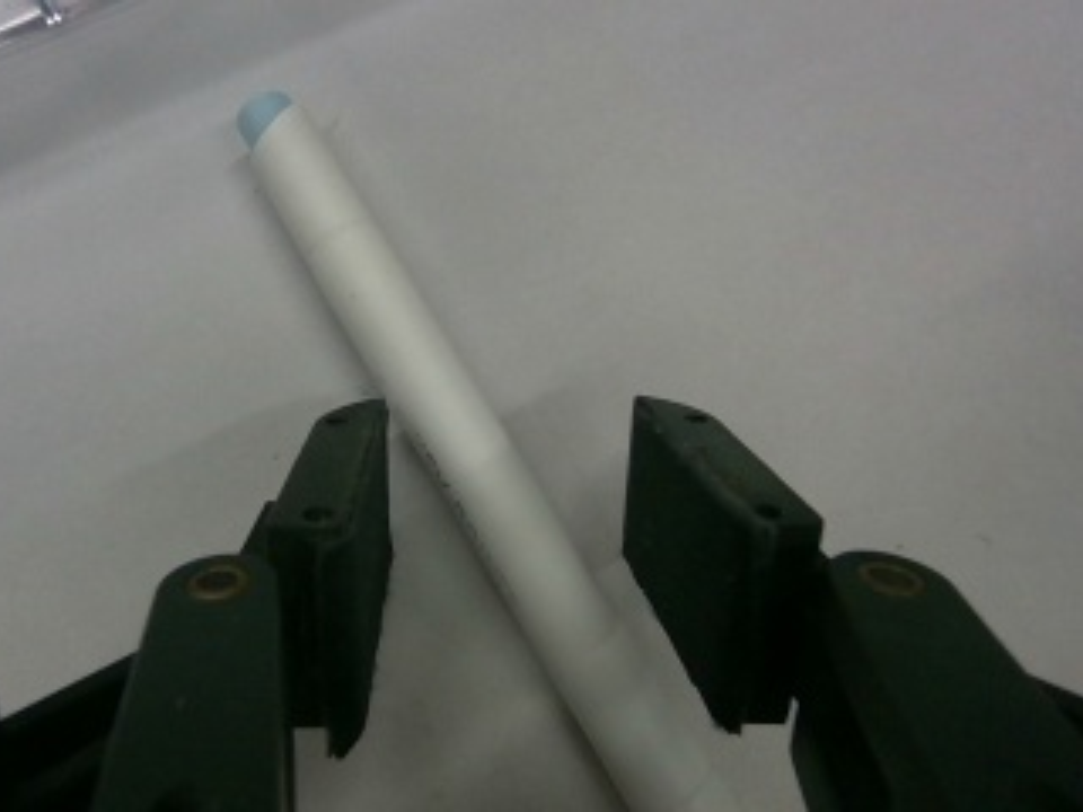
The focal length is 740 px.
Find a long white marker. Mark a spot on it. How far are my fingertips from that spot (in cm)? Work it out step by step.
Where the fingertips would meet: at (515, 454), depth ≈ 11.4 cm
Long white marker: at (644, 735), depth ≈ 8.5 cm
Ahead = object depth - fingertip depth = 8.5 - 11.4 = -2.9 cm
Right of the fingertips ≈ 1.3 cm
Down from the fingertips ≈ 3.1 cm
Distance = sqrt(ahead^2 + right^2 + down^2) = sqrt((-2.9)^2 + 1.3^2 + 3.1^2) = 4.4 cm
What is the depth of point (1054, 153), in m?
0.147
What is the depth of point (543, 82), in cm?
13.9
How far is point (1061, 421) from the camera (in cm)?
12.9
